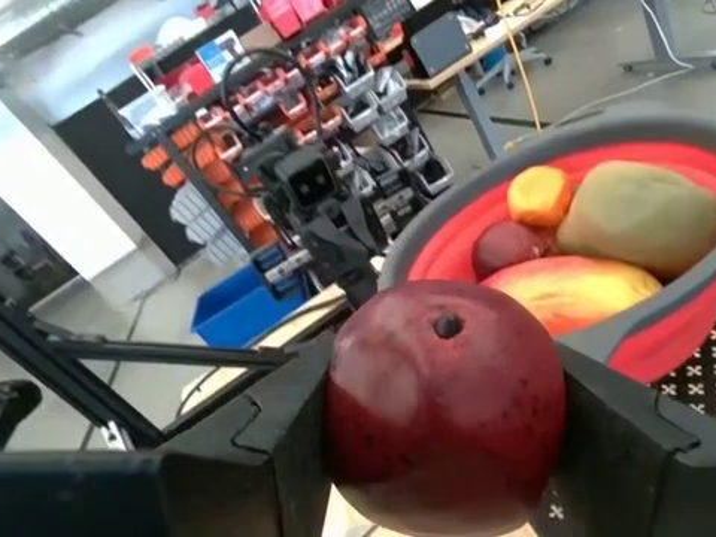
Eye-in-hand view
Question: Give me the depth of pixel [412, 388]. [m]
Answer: 0.07 m

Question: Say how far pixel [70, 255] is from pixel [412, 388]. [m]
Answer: 5.84 m

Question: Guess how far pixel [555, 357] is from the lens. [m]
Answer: 0.08 m

